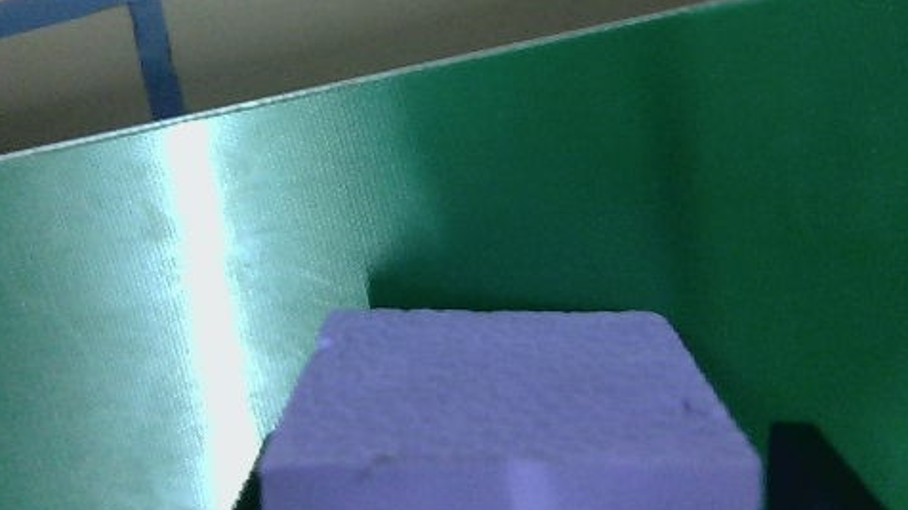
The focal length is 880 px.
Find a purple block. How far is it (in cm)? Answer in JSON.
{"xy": [578, 486], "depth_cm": 11.6}
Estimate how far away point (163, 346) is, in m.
0.176
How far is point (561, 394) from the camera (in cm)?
13.3
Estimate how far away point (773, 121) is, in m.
0.156
